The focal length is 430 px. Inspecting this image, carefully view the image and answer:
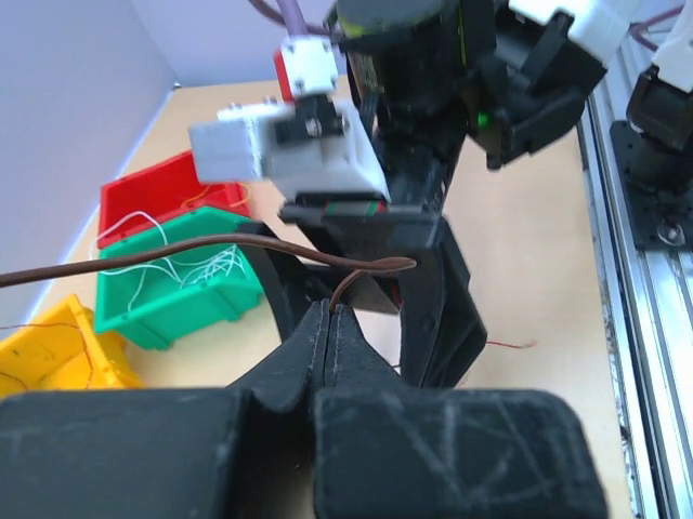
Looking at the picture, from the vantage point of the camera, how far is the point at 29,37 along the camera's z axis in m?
0.570

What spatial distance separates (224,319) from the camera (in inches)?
19.86

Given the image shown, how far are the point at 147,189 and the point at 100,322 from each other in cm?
22.7

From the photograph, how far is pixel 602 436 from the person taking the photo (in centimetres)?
35.8

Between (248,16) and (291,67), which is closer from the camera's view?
(291,67)

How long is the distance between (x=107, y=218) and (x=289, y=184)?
1.439ft

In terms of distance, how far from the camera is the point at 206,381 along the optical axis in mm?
465

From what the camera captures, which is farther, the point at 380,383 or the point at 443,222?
the point at 443,222

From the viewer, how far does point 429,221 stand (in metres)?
0.171

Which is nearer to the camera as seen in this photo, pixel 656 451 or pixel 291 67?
pixel 291 67

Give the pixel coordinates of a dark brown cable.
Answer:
[220,239]

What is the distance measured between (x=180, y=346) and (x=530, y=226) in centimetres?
43.3

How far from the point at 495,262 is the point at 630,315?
0.140 meters

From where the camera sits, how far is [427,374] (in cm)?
21.0

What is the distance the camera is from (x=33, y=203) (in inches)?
22.97

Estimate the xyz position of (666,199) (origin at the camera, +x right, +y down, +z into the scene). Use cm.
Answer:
(34.5, -7.2, 45.6)

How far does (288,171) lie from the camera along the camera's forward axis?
0.165 metres

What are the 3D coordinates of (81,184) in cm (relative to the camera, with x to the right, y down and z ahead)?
(-42.0, -12.8, 65.8)
